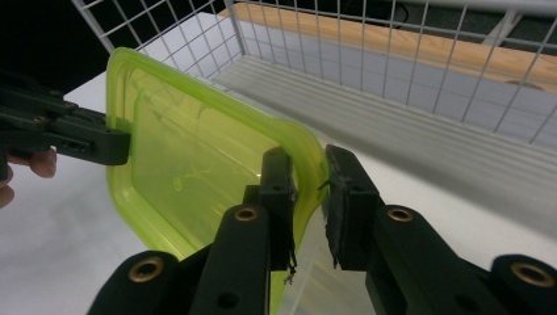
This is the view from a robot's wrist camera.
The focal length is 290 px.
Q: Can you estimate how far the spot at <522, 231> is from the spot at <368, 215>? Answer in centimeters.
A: 18 cm
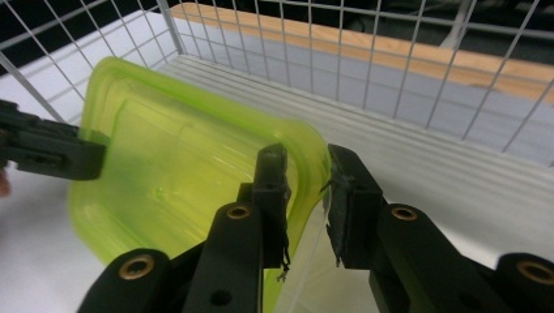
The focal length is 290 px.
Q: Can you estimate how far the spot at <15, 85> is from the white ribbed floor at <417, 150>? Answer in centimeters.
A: 49 cm
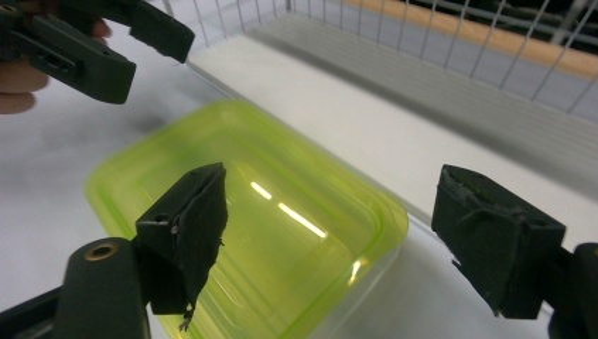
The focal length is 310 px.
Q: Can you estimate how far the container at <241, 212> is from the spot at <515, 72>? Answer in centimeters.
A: 27 cm
